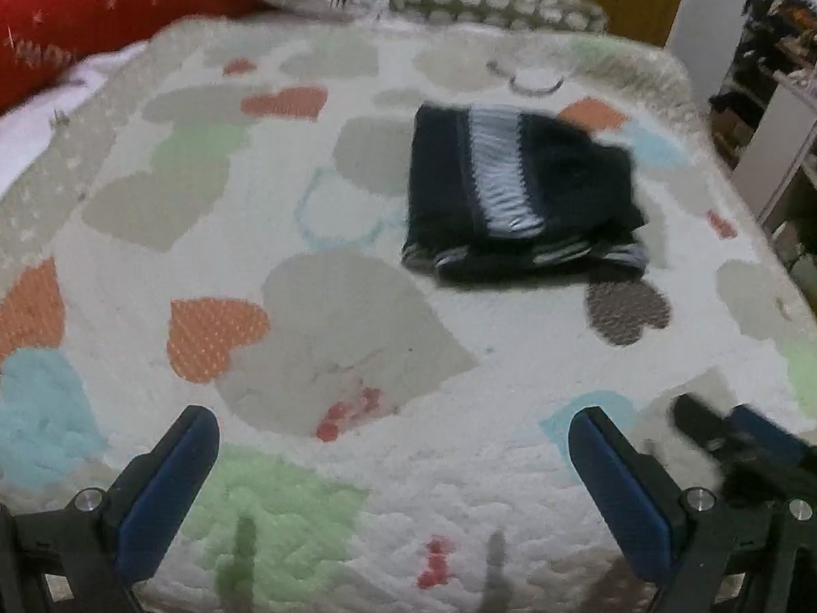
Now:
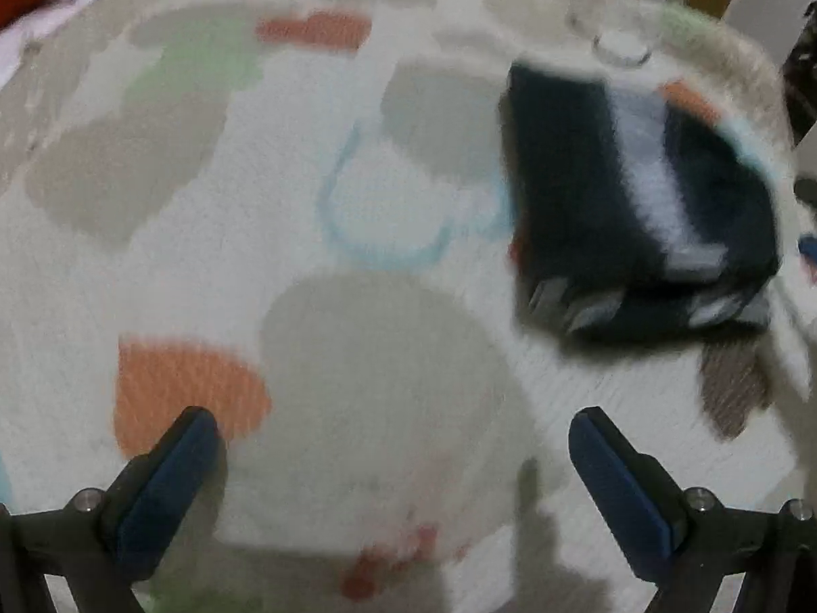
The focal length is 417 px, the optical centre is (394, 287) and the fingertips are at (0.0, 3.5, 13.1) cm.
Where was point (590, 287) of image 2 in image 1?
[445, 246]
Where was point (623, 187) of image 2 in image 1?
[473, 180]
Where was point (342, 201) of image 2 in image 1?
[311, 214]
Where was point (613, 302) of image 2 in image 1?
[461, 253]
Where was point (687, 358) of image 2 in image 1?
[573, 289]
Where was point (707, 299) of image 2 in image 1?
[551, 247]
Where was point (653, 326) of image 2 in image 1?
[504, 266]
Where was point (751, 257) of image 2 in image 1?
[581, 217]
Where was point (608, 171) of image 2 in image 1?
[462, 170]
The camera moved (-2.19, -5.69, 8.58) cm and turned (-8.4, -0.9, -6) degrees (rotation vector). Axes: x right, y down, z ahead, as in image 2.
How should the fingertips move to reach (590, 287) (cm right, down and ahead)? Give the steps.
Match in image 1: (445, 246)
Lens distortion: too large to triangulate
Estimated depth ≈ 14.3 cm
Right of the camera ≈ 7.3 cm
Down from the camera ≈ 0.0 cm
Offset = (right, down, depth) - fingertips = (7.3, 0.0, 14.3) - (0.0, 3.5, 13.1) = (7.3, -3.5, 1.2) cm
Between the fingers? no
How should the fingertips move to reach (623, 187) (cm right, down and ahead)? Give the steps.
Match in image 1: (473, 180)
Lens distortion: too large to triangulate
Estimated depth ≈ 15.1 cm
Right of the camera ≈ 9.6 cm
Down from the camera ≈ -4.1 cm
Offset = (right, down, depth) - fingertips = (9.6, -4.1, 15.1) - (0.0, 3.5, 13.1) = (9.6, -7.6, 2.0) cm
Between the fingers? no
